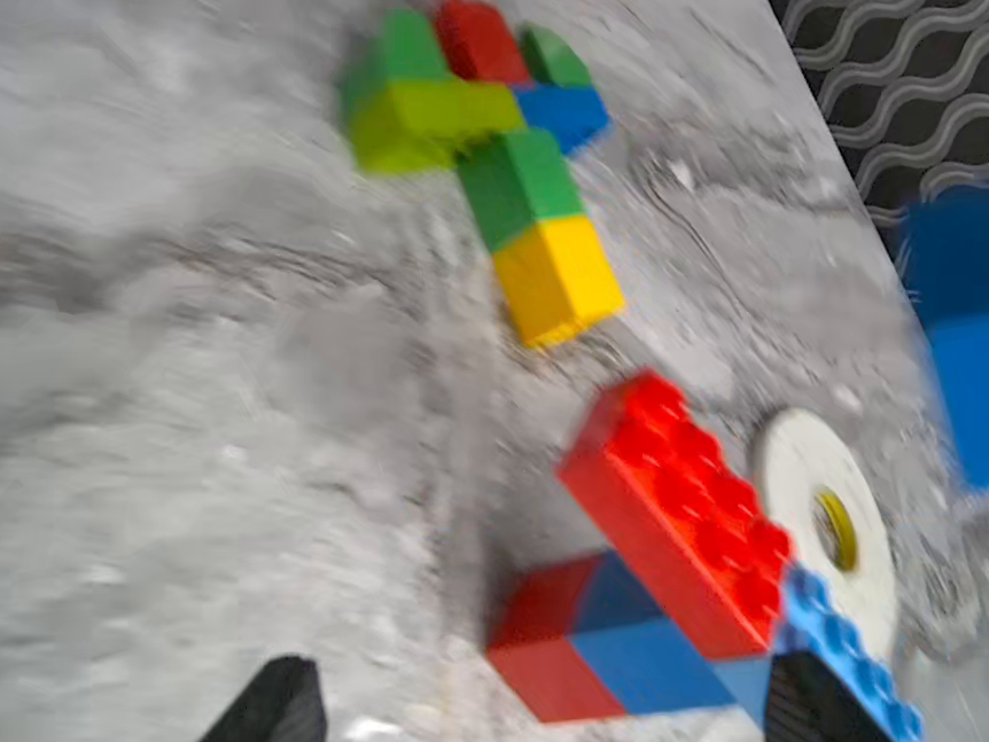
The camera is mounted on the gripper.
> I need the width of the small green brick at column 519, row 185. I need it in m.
Around 0.042m across.
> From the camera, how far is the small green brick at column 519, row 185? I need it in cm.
The small green brick at column 519, row 185 sits about 30.1cm away.
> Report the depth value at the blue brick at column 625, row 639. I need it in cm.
Depth: 20.9cm.
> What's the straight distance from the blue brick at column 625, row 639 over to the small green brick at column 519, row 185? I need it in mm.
Around 158mm.
